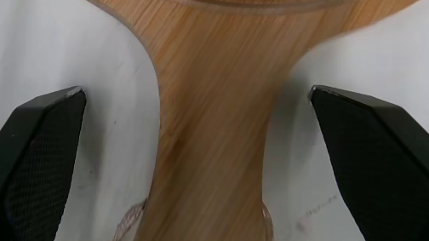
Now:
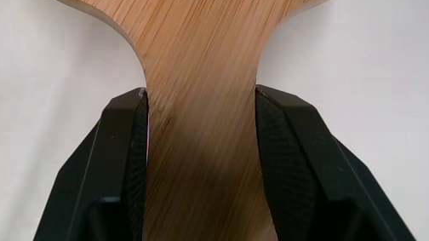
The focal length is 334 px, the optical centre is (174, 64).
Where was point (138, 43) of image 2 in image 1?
moved
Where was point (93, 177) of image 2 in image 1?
on the gripper
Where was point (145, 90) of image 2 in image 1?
on the gripper
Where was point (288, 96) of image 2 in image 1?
on the gripper
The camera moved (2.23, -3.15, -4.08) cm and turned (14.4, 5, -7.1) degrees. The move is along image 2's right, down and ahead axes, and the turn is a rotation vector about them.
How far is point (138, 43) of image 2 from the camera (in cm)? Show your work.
Same point in image 1: it moved, so can't triangulate
Depth ≈ 9.9 cm
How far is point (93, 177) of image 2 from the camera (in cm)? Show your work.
Same point in image 1: it moves with the camera, so can't triangulate
Depth ≈ 6.1 cm
